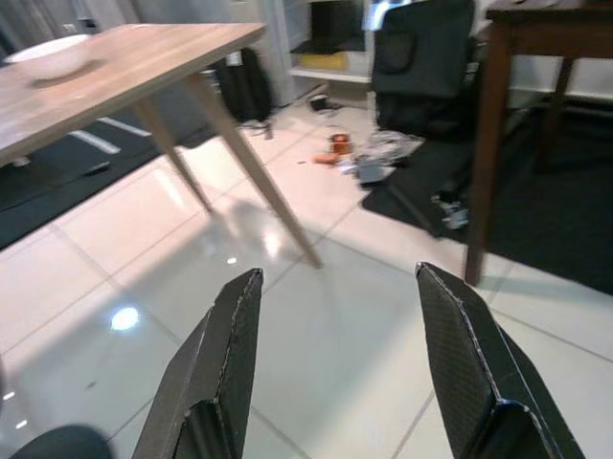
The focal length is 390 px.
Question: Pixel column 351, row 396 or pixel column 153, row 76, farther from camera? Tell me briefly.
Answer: Pixel column 351, row 396 sits farther back.

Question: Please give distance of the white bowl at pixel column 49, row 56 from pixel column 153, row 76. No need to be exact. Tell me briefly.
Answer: 10 inches

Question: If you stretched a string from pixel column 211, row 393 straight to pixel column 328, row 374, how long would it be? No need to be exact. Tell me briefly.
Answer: Estimated: 36 inches.

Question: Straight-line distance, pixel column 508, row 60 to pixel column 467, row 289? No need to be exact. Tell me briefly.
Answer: roughly 27 inches

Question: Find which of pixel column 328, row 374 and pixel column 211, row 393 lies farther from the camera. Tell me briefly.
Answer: The farther one is pixel column 328, row 374.

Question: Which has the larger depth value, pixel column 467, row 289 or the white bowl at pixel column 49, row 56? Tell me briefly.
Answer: The white bowl at pixel column 49, row 56 is further.

